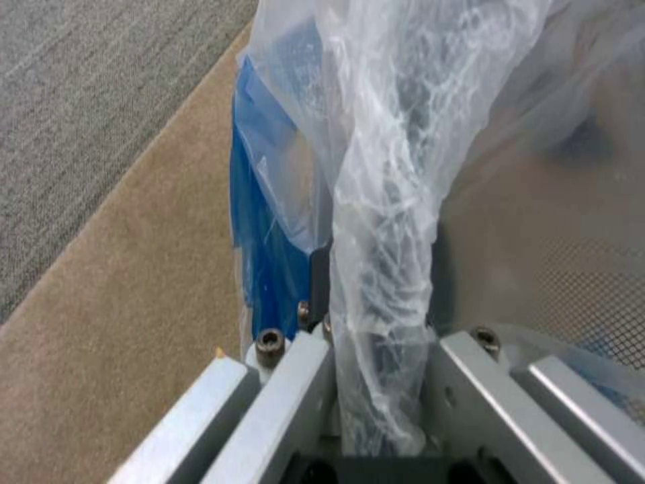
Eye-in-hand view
further back: the point at <58, 224> or the point at <150, 34> = point at <150, 34>
camera distance difference the point at <39, 137> vs the point at <151, 323> (meters) = 0.085
estimated depth of the point at <52, 165> (meters) = 0.462
the point at <113, 190> depth estimate (meters) = 0.450
the point at <56, 224> depth from viewpoint (meters) = 0.430
